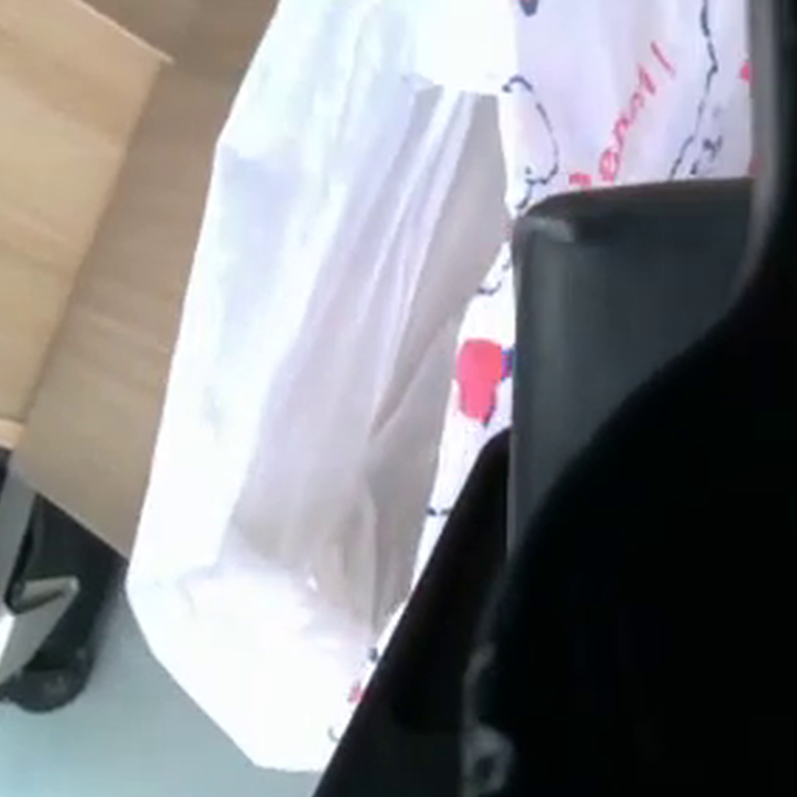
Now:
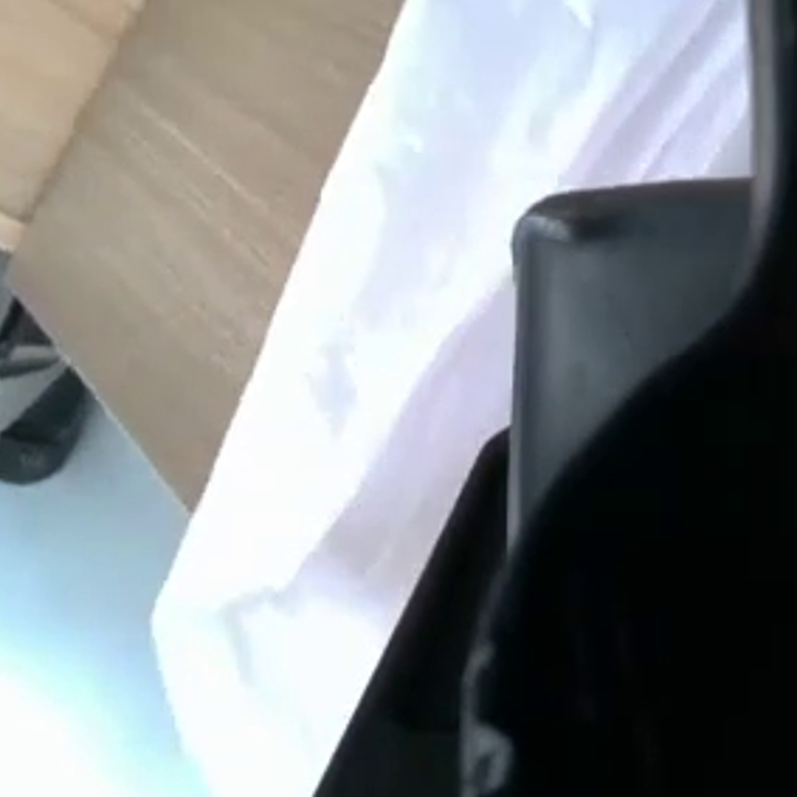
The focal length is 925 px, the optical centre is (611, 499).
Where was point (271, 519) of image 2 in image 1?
[194, 510]
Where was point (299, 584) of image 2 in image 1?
[223, 557]
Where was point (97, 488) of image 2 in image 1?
[119, 702]
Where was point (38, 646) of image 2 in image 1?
out of view
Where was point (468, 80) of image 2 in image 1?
[260, 217]
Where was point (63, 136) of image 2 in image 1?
[41, 354]
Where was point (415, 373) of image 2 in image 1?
[267, 398]
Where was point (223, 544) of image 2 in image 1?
[166, 531]
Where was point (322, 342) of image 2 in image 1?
[204, 387]
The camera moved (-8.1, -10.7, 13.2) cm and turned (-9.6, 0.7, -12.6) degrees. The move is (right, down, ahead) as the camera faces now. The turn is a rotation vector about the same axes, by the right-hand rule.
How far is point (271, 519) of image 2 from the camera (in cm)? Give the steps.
Match in image 1: (194, 510)
Lens distortion: small
With the camera's turn undone = (194, 510) rotated by (9.6, -0.7, 12.6) degrees = (197, 259)
Parallax in y = 259 - 519 = -260 px
Pixels from centre = 259 - 499 = -240 px
Depth = (focal length * move down - pixels from centre * move ahead) / parallax = (925 * (-10.7) - (-240) * 13.2) / (-260) = (-9897.5 - (-3168)) / (-260) = -6729.5 / (-260) = 25.9 cm
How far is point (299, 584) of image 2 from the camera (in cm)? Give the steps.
Match in image 1: (223, 557)
Lens distortion: small
With the camera's turn undone = (223, 557) rotated by (9.6, -0.7, 12.6) degrees = (219, 314)
Parallax in y = 314 - 584 = -270 px
Pixels from centre = 314 - 499 = -185 px
Depth = (focal length * move down - pixels from centre * move ahead) / parallax = (925 * (-10.7) - (-185) * 13.2) / (-270) = (-9897.5 - (-2442)) / (-270) = -7455.5 / (-270) = 27.6 cm
